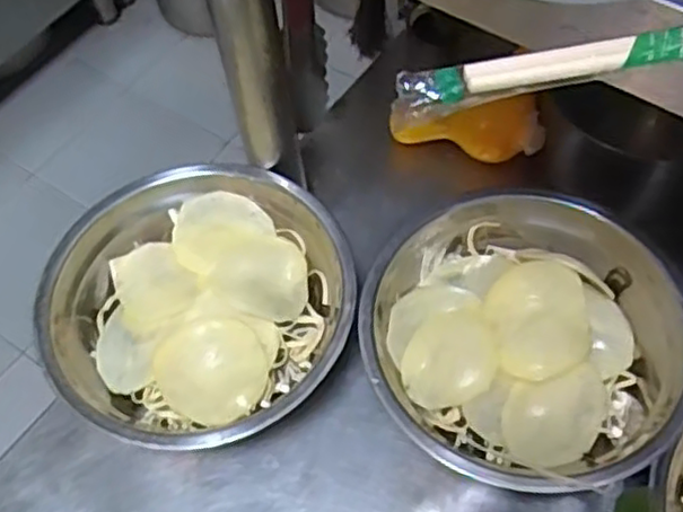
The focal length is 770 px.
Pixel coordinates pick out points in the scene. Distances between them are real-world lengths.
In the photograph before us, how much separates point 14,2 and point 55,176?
1.130 feet

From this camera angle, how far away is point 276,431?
48.1 cm

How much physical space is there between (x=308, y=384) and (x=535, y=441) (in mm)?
135

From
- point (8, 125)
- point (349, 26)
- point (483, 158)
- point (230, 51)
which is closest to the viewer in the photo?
point (230, 51)

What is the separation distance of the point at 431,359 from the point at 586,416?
9.5 cm

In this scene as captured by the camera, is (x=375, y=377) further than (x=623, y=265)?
No

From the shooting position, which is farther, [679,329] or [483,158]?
[483,158]

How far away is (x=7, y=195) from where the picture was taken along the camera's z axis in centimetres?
152.8

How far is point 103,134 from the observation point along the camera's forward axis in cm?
153.4

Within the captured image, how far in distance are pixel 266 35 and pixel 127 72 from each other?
1191 millimetres

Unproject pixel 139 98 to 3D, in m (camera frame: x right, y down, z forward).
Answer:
(-0.403, -0.314, 1.522)

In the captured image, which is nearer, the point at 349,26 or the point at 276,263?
the point at 276,263

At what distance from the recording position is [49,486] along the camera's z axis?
47.0 cm

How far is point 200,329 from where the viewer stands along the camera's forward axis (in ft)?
1.531

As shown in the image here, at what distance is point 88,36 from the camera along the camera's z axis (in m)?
1.633

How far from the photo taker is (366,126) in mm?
619

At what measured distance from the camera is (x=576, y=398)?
44.4 centimetres

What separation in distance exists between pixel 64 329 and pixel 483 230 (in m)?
0.283

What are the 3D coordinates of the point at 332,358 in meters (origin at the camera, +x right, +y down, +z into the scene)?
(-0.005, 0.059, 0.445)

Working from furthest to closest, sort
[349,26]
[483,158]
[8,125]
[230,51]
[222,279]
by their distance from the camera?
1. [8,125]
2. [349,26]
3. [483,158]
4. [222,279]
5. [230,51]

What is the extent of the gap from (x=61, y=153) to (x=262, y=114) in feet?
3.883

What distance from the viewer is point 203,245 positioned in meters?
0.513

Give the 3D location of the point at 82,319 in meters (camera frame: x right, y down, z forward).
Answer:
(-0.172, 0.043, 0.509)
